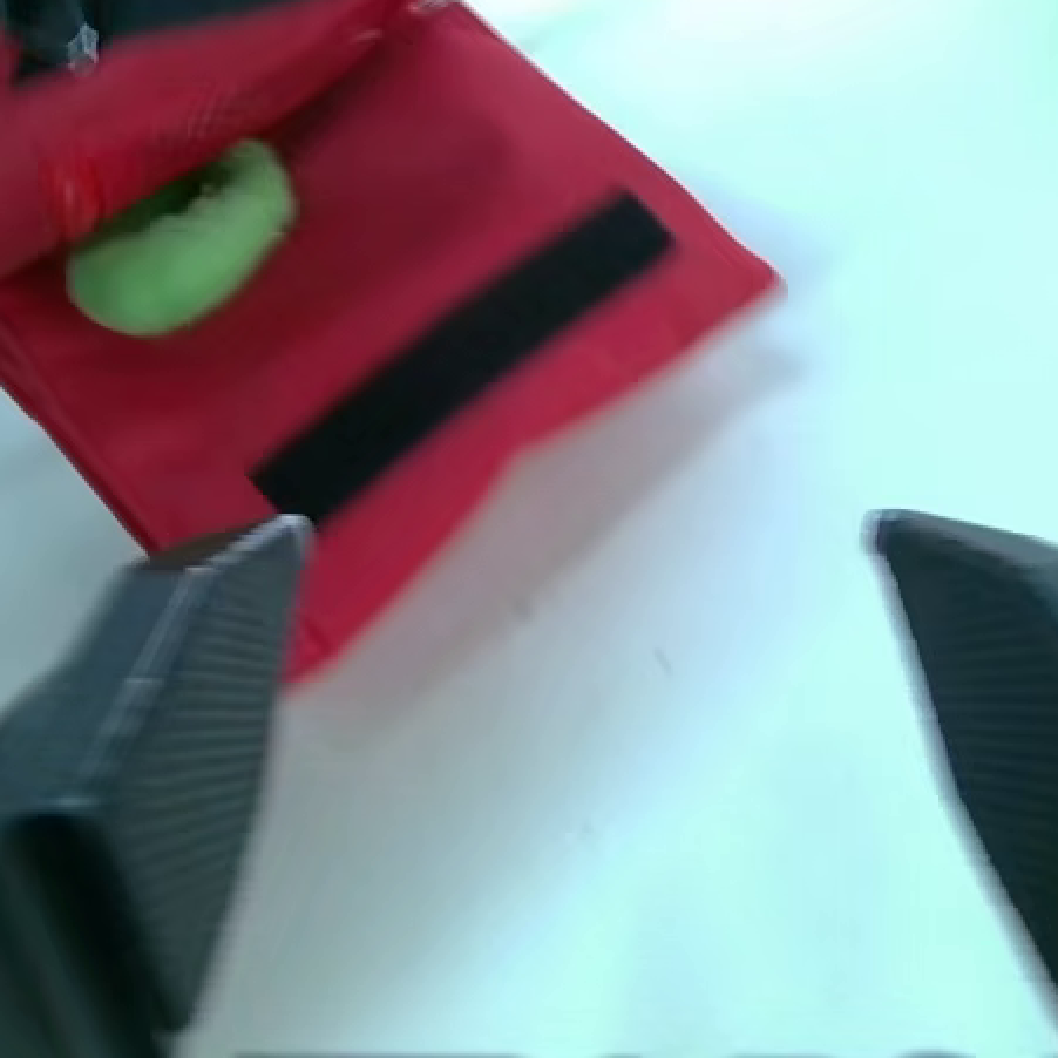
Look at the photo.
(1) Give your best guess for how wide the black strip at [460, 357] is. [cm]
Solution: 2.1
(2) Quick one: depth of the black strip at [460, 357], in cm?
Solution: 22.0
